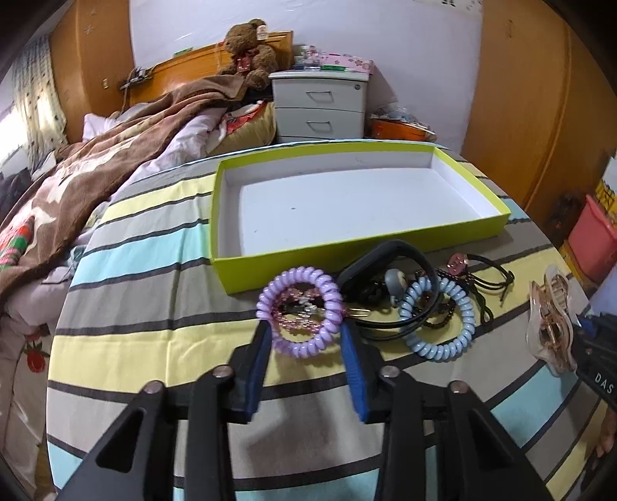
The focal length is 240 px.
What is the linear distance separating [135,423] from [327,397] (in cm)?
9.5

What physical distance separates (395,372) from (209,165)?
32.4 centimetres

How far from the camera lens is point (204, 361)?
12.4 cm

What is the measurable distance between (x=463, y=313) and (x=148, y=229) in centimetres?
28.6

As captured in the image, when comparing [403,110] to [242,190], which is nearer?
[242,190]

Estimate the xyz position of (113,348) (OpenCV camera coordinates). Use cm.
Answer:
(-14.0, 6.1, 12.3)

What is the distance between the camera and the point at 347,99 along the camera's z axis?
0.77 metres

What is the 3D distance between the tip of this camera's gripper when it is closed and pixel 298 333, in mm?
6

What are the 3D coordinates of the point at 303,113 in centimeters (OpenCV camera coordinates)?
(-0.6, -64.4, 86.3)

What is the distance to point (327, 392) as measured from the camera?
0.12 meters

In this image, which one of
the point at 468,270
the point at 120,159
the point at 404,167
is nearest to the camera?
the point at 468,270

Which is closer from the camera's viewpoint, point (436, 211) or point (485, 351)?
point (485, 351)

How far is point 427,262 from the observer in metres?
0.13

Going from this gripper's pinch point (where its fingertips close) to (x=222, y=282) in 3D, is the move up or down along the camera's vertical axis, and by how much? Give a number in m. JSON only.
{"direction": "up", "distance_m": 0.024}

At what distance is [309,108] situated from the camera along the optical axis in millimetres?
838

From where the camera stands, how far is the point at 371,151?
0.848 ft

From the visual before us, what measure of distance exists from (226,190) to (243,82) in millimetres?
1013

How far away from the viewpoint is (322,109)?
2.720 ft

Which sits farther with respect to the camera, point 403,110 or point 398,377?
point 403,110

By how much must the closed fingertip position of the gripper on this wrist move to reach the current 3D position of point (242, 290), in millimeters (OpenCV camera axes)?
(-42, -18, 26)

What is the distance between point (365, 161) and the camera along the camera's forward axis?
26.5cm

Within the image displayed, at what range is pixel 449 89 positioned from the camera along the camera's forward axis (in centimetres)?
87.8

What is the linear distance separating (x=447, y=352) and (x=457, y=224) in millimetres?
99

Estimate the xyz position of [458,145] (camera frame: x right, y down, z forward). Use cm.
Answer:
(95.6, -74.9, 110.9)

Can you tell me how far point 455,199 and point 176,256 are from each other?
0.30 m

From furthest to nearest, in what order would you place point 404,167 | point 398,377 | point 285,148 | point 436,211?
point 404,167 → point 285,148 → point 436,211 → point 398,377

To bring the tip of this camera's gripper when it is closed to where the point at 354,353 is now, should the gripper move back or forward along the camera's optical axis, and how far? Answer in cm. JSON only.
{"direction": "back", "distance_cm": 4.5}
